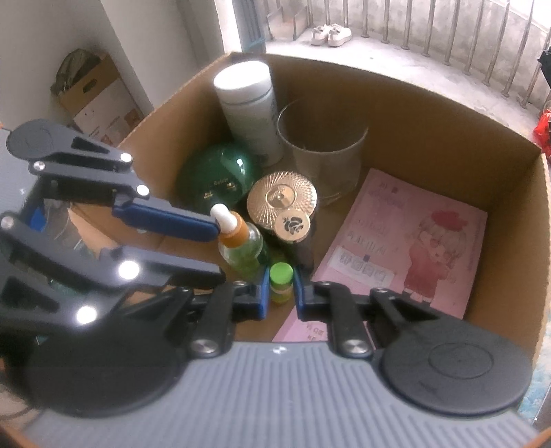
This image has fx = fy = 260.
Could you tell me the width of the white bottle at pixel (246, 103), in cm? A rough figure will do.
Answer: About 5 centimeters
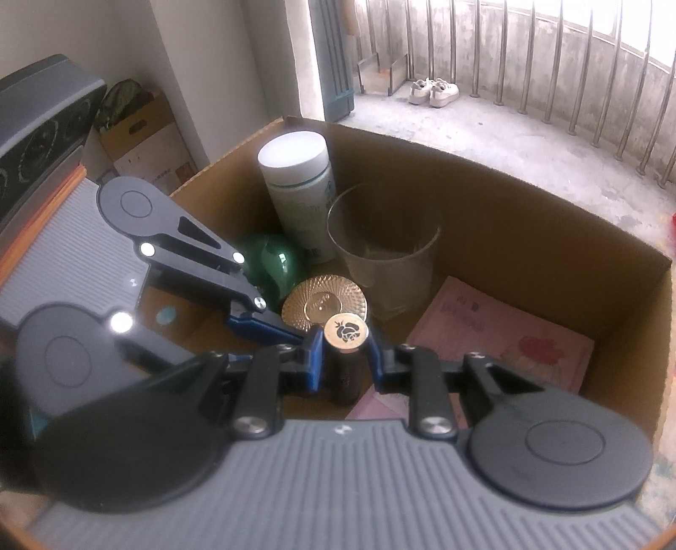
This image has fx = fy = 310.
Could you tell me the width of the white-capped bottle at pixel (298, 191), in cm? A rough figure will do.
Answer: About 5 centimeters
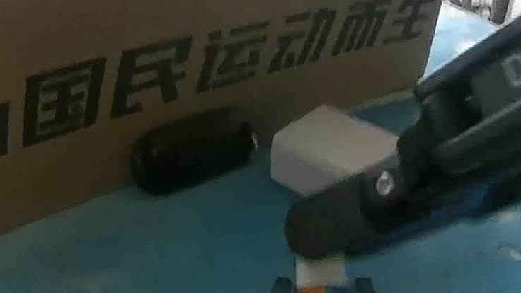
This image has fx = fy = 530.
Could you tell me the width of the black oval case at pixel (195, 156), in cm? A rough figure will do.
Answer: About 3 centimeters
